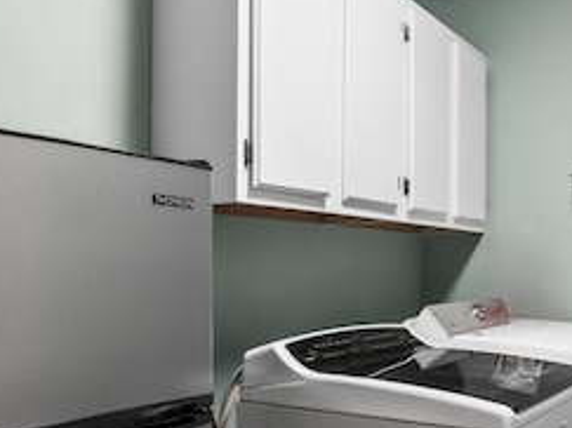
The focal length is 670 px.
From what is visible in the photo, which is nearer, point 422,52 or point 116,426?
point 116,426

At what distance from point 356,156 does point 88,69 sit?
2.53ft

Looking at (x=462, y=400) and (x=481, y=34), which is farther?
(x=481, y=34)

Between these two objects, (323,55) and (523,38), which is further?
(523,38)

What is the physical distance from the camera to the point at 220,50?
69.9 inches

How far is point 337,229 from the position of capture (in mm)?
2639

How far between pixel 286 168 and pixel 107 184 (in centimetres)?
75

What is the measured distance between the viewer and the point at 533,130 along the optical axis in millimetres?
2882

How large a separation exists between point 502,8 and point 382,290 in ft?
4.60

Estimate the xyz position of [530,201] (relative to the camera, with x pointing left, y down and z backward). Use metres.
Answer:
(-1.10, -0.06, -2.87)

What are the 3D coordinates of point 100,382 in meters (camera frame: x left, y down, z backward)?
(0.28, 0.27, -1.11)

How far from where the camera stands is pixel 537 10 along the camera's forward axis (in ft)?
9.51

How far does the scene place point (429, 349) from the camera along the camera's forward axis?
2026 mm

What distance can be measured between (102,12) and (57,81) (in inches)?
9.3

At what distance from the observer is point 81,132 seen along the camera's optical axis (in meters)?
1.81

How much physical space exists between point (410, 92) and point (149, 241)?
56.7 inches

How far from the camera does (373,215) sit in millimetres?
2213

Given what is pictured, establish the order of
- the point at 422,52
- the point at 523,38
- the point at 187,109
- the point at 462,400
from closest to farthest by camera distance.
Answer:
the point at 462,400 < the point at 187,109 < the point at 422,52 < the point at 523,38

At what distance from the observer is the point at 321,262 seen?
255cm

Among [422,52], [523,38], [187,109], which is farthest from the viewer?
[523,38]

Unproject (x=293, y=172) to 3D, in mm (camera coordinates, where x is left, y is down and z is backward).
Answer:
(-34, -106, -1855)

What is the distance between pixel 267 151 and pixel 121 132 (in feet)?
1.32

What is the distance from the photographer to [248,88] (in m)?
1.76
